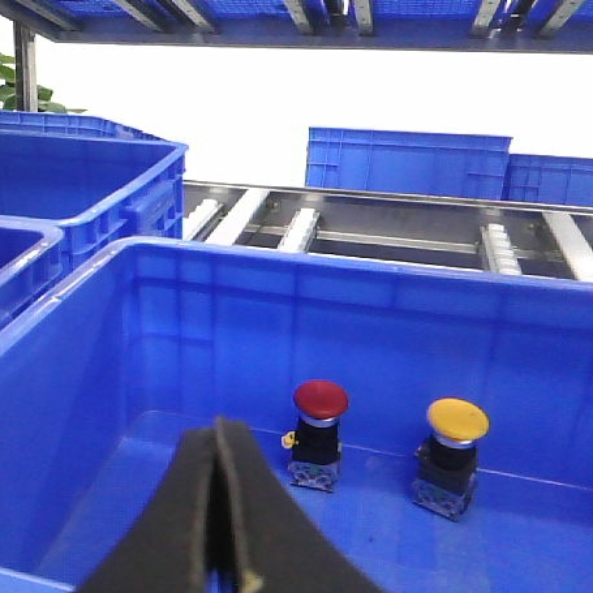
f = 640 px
the red button at (321, 398) - width (mm) ... 37
the yellow button at (455, 417) distance from the red button at (321, 398) (mm) ... 86
grip width for the yellow button at (455, 417) (mm) ... 37
measured depth of the yellow button at (455, 417) (mm) ... 415
